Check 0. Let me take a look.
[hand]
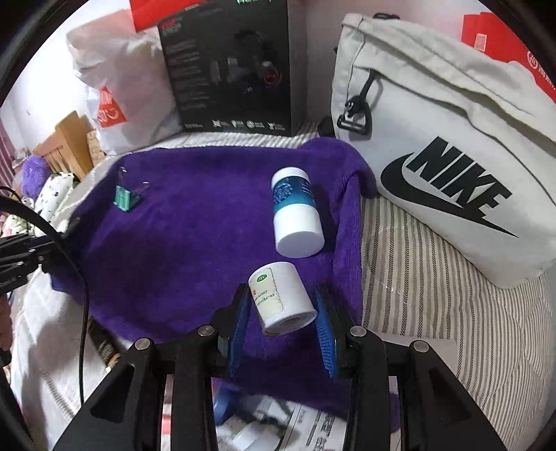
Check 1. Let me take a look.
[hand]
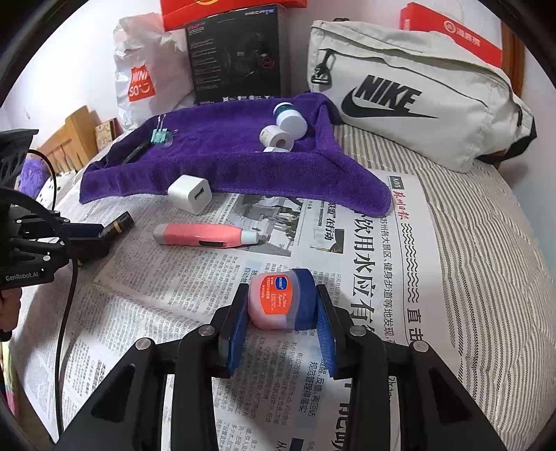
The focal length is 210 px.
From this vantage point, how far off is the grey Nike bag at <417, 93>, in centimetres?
19.1 cm
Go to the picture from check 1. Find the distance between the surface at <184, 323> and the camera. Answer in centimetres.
11.0 cm
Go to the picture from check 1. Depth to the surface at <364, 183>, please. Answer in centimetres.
15.6 cm
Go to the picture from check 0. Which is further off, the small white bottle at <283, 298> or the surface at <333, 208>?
the surface at <333, 208>
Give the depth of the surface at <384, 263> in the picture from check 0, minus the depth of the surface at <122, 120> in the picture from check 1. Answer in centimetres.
-22.7 cm
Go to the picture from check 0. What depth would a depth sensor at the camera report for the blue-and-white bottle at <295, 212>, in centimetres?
15.3 cm
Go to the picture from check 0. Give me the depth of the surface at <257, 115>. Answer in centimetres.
28.2 cm
